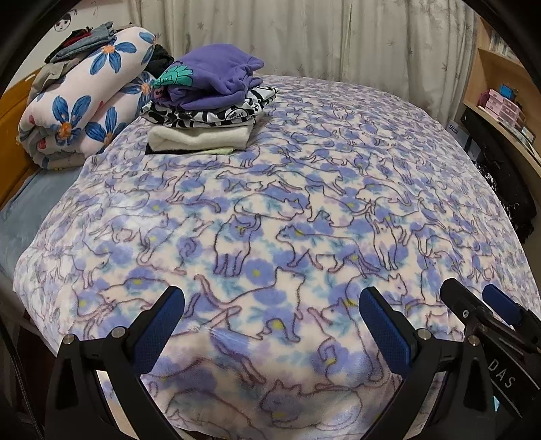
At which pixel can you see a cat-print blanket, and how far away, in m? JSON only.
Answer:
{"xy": [287, 217], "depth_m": 0.334}

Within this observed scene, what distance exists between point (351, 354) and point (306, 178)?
1.059 feet

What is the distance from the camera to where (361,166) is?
448 millimetres

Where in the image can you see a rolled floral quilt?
(85, 102)

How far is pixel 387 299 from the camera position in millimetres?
238

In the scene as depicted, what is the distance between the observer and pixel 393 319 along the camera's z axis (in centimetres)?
7.7

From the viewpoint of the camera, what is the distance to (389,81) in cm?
96.4

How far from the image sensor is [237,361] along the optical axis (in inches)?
7.12

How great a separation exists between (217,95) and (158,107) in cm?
14.4

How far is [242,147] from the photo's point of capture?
1.515ft

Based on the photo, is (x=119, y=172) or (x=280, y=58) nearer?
(x=119, y=172)

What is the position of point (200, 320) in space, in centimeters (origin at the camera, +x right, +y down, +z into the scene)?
(-7.9, 10.3, 21.2)

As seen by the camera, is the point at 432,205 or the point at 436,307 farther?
the point at 432,205

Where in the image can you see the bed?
(34, 217)

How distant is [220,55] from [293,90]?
18.06 inches

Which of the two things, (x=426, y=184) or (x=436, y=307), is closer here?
(x=436, y=307)

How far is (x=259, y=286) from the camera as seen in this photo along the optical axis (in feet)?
0.83

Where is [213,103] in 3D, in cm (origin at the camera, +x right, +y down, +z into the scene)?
(-12.0, -27.0, 37.6)

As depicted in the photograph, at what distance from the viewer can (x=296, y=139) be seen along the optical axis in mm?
499

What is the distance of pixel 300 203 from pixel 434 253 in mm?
274
